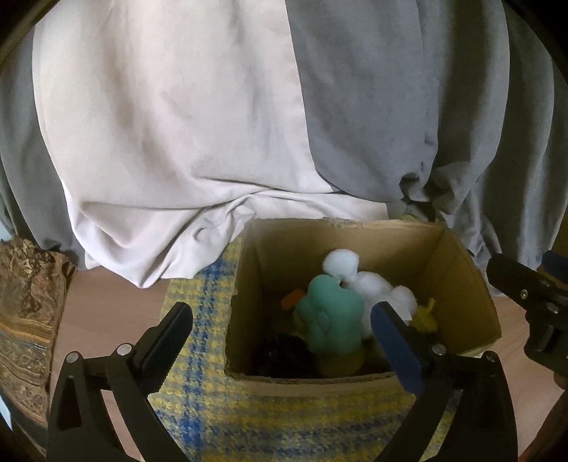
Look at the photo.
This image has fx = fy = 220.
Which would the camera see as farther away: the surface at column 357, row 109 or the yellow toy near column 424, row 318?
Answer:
surface at column 357, row 109
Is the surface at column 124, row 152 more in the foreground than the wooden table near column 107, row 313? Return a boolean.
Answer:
true
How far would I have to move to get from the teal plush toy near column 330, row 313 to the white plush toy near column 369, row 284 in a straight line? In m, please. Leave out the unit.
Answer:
0.06
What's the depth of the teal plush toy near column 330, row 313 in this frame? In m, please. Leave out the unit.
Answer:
0.18
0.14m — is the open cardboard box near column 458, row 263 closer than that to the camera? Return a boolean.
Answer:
false
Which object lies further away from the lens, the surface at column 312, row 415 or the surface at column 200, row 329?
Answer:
surface at column 200, row 329
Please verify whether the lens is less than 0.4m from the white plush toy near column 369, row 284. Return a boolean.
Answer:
true
